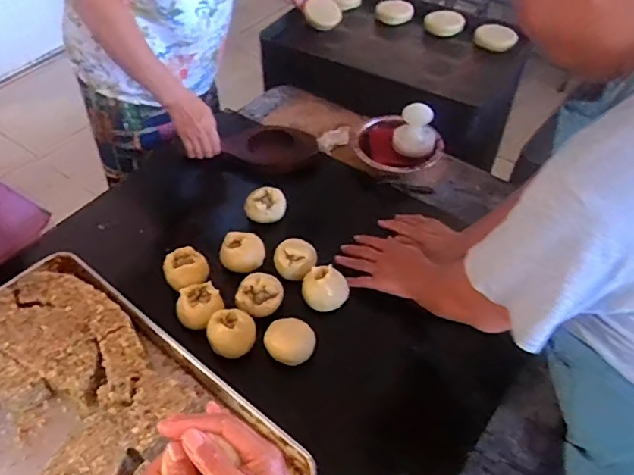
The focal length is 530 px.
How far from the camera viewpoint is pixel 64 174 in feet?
7.739

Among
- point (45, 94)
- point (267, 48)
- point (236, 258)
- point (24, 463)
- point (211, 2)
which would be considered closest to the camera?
point (24, 463)

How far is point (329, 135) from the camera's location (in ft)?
3.941

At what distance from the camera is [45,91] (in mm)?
2202

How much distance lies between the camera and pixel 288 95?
4.617 feet

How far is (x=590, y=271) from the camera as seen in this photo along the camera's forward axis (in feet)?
1.558

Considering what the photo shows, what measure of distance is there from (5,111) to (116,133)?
4.410 ft

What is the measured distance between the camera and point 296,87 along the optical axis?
140.2cm

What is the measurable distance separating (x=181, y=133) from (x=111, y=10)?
9.77 inches

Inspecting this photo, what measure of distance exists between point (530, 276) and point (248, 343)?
0.457 meters

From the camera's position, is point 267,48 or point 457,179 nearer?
point 457,179

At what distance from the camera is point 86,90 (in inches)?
45.41

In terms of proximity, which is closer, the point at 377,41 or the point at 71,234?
the point at 71,234

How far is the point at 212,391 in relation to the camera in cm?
77.6

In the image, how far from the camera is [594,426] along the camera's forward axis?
686 mm

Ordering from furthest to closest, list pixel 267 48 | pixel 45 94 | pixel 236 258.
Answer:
pixel 45 94, pixel 267 48, pixel 236 258

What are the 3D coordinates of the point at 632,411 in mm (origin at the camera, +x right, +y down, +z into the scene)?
(360, 200, 619)

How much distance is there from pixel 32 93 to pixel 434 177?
72.73 inches

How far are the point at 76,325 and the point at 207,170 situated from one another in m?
0.501

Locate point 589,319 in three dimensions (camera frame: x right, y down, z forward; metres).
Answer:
(0.285, 0.086, 0.568)

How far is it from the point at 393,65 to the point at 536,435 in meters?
0.955

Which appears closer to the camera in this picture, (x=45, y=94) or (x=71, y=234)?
(x=71, y=234)

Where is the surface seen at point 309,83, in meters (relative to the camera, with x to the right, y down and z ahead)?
(-0.020, -0.392, 1.377)
